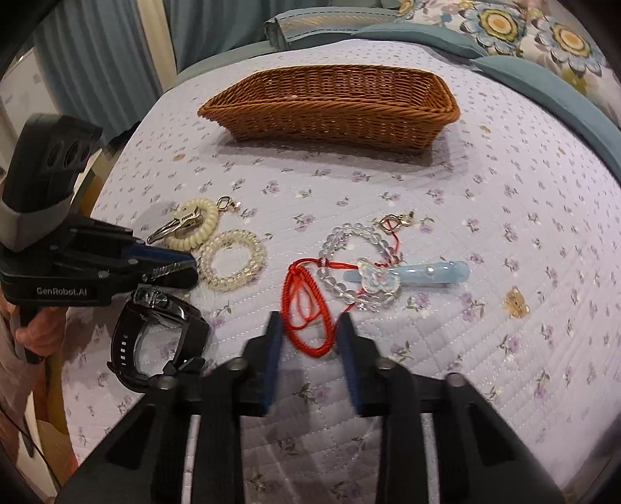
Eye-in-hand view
the black watch at x=155, y=333 distance from viewpoint (metres) ... 0.135
depth difference (pixel x=163, y=126 farther than pixel x=407, y=297) (metres) ... 0.247
point-to-point distance the pale blue hair clip at x=427, y=271–the black watch at x=155, y=333 (metres) ... 0.182
range pixel x=163, y=126 to pixel x=202, y=76 (metres) ... 0.584
